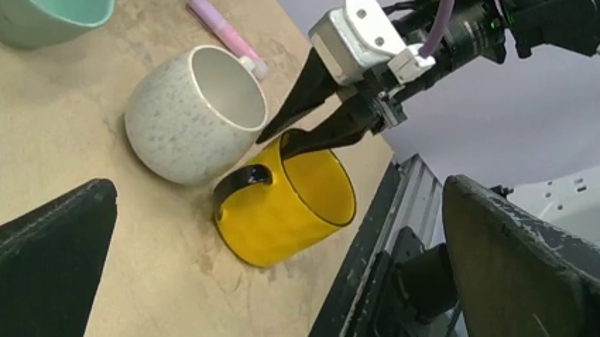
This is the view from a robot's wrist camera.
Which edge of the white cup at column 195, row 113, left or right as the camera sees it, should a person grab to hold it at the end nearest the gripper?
right
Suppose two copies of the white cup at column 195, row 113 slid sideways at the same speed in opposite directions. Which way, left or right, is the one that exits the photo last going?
right
